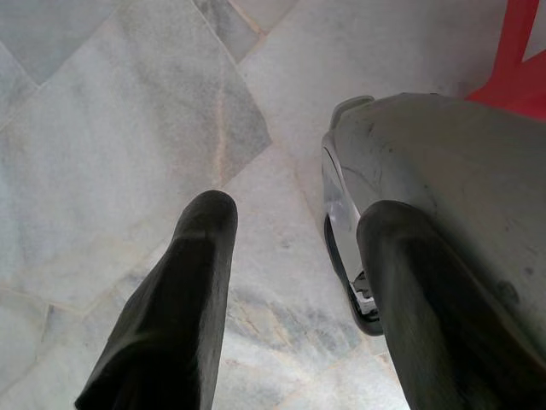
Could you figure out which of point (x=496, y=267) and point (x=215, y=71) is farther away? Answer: point (x=215, y=71)
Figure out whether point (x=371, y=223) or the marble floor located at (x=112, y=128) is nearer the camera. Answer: point (x=371, y=223)
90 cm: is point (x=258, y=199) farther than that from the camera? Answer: no
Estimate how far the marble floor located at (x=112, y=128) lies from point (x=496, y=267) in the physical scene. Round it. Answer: 58 cm
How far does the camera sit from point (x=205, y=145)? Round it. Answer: 52 cm
